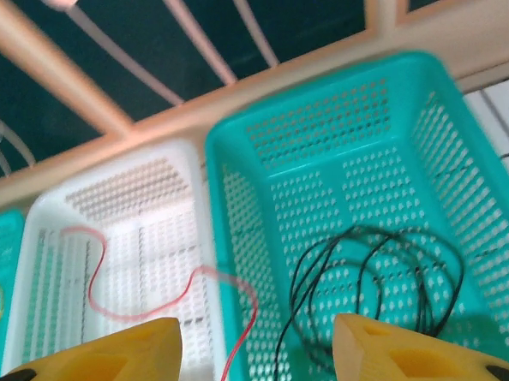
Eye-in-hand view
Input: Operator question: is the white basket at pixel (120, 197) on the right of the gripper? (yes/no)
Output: no
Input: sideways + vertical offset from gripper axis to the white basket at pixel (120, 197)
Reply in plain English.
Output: The gripper should go 18.5 centimetres left and 12.8 centimetres down.
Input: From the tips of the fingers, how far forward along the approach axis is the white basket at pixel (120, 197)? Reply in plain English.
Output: The white basket at pixel (120, 197): 37.0 centimetres.
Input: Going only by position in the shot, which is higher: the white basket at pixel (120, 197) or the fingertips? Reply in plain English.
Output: The white basket at pixel (120, 197) is higher in the shot.
